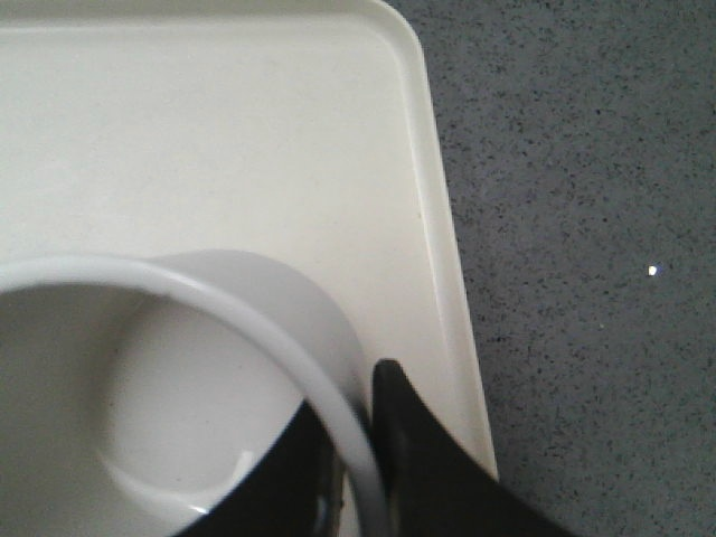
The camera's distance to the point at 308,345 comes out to 17.1 cm.
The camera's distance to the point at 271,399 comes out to 16.3 cm.
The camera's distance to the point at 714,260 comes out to 28.4 cm.
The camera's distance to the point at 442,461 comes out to 7.6 cm.
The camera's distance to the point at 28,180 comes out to 22.3 cm.
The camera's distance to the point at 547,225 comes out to 26.8 cm.
